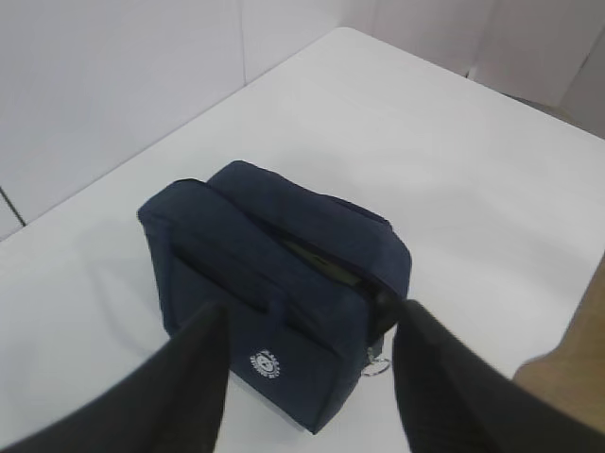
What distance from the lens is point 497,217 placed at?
640 mm

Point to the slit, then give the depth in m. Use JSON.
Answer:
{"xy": [321, 260], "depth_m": 0.372}

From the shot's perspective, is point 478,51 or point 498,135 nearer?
point 498,135

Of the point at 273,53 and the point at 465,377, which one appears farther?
the point at 273,53

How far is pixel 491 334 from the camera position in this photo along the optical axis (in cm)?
52.5

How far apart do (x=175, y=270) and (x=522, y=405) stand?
1.212 feet

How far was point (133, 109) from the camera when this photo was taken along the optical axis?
2.119ft

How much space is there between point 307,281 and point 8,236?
445mm

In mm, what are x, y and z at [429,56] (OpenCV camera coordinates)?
(396, -484, 1458)

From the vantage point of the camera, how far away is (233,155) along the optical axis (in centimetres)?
70.3

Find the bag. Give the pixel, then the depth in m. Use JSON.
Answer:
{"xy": [273, 274], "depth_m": 0.349}

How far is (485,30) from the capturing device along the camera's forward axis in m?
1.72

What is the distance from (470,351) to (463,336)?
1.543ft

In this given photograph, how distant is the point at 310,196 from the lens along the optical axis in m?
0.41

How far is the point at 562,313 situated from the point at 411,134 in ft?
1.12

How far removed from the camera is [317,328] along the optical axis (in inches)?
13.68

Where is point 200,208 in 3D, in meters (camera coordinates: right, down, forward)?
(-0.084, -0.003, 0.385)

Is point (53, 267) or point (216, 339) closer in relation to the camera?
point (216, 339)

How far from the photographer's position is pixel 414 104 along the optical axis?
80.5cm
